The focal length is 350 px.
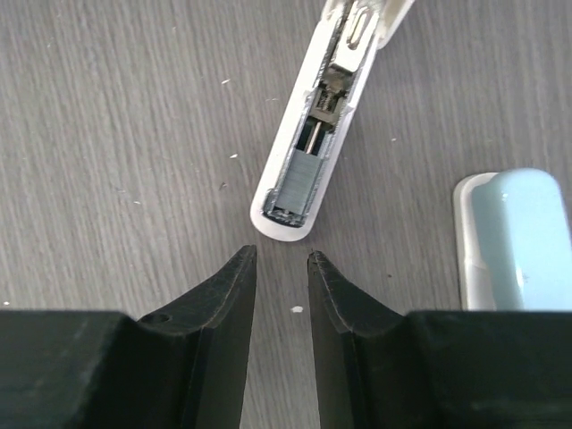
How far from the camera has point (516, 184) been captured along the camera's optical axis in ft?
0.459

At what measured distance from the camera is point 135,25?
6.16 inches

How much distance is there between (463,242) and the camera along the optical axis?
0.170 m

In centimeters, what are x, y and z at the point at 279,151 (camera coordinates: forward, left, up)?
(15.0, 0.3, 2.7)

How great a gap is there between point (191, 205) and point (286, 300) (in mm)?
65

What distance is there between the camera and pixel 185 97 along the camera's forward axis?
0.161m

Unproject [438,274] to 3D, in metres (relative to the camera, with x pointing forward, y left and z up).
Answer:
(0.178, -0.077, -0.031)

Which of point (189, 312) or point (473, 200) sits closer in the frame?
point (189, 312)

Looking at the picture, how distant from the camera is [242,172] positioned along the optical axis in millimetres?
165

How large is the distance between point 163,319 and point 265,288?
3.89 inches

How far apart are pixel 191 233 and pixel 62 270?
0.062m

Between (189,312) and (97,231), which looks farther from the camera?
(97,231)

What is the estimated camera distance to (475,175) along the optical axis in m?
0.171

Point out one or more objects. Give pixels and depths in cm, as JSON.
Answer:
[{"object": "light blue stapler", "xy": [514, 236], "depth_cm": 13.8}]

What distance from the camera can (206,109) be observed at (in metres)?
0.162

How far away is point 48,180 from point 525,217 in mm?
205

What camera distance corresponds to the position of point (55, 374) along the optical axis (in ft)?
0.100

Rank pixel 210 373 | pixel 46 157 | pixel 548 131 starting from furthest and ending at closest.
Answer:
pixel 548 131, pixel 46 157, pixel 210 373
